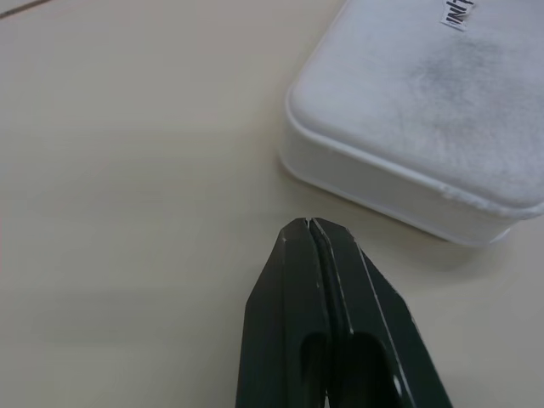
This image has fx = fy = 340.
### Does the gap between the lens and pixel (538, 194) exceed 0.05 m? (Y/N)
Y

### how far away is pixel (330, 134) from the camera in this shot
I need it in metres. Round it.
Depth: 0.10 m.

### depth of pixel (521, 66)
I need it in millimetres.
It's 110 mm away.

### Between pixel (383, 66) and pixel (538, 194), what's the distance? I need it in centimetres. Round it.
Looks like 6 cm.

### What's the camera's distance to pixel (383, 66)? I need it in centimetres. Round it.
It's roughly 11 cm from the lens.

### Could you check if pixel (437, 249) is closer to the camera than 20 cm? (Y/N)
Y

